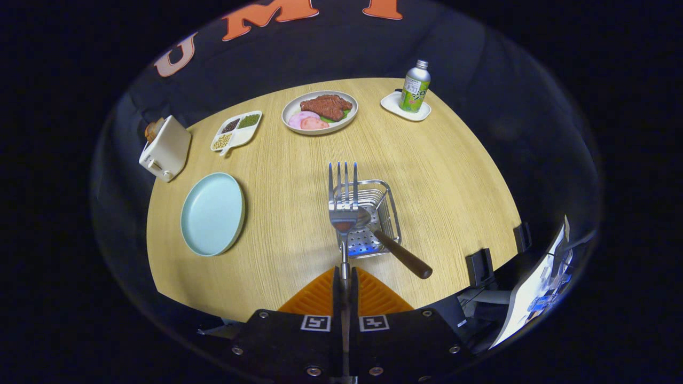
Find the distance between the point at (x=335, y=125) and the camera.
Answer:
16.0 inches
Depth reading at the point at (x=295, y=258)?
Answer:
11.1 inches
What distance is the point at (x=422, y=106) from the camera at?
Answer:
17.2 inches
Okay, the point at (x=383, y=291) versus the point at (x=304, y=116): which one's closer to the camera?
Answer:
the point at (x=383, y=291)
